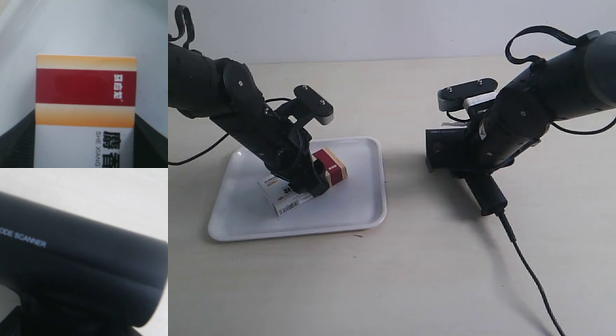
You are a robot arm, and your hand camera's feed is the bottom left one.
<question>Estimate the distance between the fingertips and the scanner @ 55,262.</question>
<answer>The scanner @ 55,262 is 4 centimetres away.</answer>
